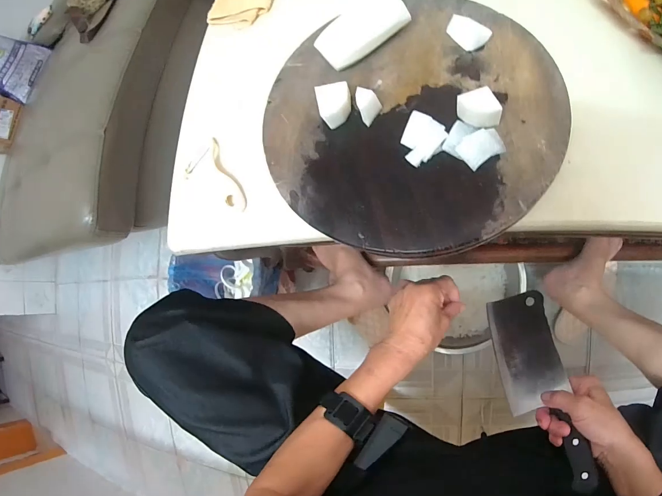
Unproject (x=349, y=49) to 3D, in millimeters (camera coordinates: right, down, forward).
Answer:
(11, -197, 310)

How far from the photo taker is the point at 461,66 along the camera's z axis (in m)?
0.300

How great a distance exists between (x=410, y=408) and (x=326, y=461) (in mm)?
493

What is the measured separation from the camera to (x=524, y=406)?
330 mm

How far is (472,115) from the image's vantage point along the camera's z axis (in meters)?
0.269

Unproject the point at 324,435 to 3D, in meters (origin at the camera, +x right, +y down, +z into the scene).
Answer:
(-0.011, 0.187, 0.320)

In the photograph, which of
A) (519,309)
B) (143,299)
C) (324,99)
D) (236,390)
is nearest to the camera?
(324,99)

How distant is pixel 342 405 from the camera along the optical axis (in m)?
0.342

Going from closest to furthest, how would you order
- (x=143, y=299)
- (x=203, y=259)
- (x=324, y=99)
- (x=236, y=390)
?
1. (x=324, y=99)
2. (x=236, y=390)
3. (x=203, y=259)
4. (x=143, y=299)

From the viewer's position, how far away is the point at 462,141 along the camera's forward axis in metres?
0.284

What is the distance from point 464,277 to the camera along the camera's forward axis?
693mm

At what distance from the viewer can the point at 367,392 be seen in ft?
1.143

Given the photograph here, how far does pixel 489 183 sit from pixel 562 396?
0.236 meters

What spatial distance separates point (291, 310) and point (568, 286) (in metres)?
0.455

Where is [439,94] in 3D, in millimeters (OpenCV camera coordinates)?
(97, -149, 303)

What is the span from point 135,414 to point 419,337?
3.844 ft

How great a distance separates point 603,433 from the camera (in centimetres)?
22.8

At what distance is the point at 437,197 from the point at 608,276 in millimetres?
615

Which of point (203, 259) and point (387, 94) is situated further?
point (203, 259)

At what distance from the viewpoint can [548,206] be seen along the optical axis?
29.1 centimetres

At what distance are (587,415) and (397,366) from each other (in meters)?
0.213

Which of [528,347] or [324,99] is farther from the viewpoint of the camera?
[528,347]

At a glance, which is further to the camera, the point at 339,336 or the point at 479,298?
the point at 339,336
